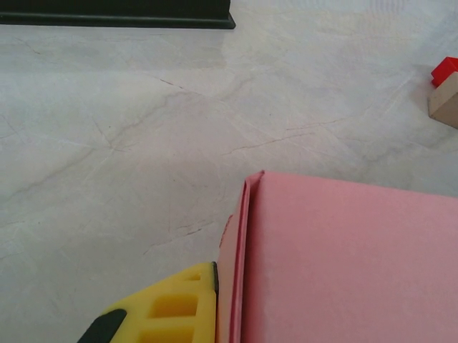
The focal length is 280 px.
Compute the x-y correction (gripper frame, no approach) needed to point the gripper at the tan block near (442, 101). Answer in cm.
Right: 18.2 centimetres, up: 2.3 centimetres.

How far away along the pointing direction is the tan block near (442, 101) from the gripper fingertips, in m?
0.167 metres.

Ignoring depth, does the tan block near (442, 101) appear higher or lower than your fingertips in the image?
Higher.

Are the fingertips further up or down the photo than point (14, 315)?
Up.

